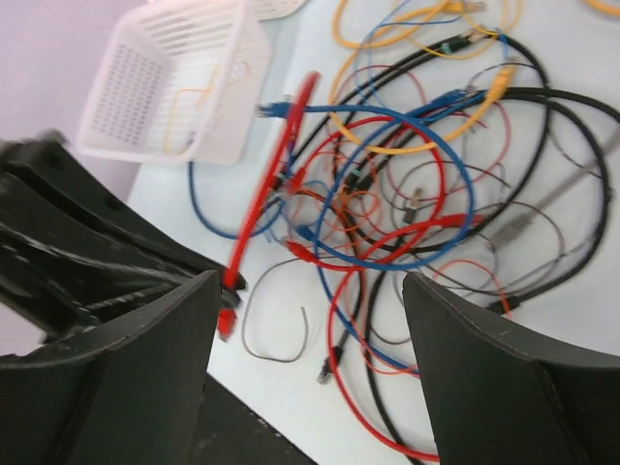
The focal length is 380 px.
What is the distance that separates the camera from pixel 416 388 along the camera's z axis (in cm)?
35.8

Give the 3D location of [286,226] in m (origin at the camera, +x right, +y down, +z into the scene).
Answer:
(-0.036, -0.011, 0.487)

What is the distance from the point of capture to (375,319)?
15.56 inches

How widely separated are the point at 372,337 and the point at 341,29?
399 millimetres

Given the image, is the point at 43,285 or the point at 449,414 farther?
the point at 43,285

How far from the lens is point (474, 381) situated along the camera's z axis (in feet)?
0.272

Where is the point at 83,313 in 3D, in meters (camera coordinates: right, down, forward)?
(-0.123, 0.042, 0.200)

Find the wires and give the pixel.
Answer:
(417, 174)

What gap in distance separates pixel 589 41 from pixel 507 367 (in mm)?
393

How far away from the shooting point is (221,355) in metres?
0.507

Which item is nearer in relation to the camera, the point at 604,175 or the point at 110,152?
the point at 604,175

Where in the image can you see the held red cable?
(273, 164)

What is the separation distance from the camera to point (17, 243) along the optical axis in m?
0.168

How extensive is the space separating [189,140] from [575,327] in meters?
0.585

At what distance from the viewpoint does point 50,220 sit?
0.562 ft

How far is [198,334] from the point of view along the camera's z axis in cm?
11.9

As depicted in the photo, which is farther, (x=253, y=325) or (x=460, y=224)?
(x=253, y=325)

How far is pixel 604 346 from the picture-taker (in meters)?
0.287

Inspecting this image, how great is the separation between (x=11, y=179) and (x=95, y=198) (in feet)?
0.114
